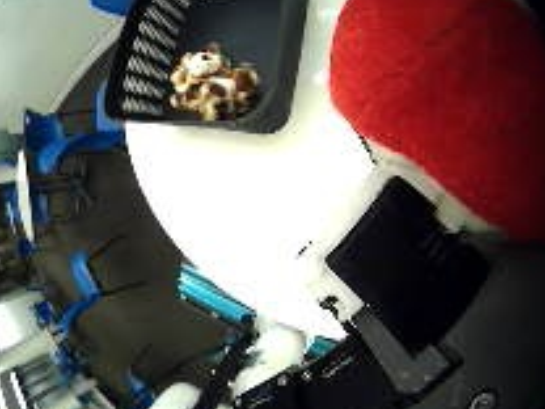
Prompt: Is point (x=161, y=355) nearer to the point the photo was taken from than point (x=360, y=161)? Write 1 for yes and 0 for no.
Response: 0

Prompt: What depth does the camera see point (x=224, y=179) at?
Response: 1.1 feet

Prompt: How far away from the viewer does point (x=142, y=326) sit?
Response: 5.6 feet

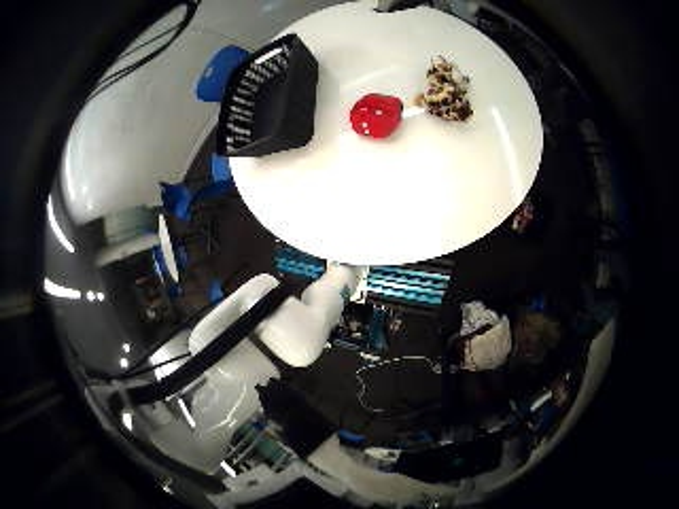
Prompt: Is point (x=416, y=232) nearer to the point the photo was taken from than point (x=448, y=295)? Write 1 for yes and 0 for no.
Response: 1

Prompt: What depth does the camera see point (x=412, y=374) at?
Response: 4.3 feet

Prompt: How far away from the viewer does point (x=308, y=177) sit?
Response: 1.4 feet

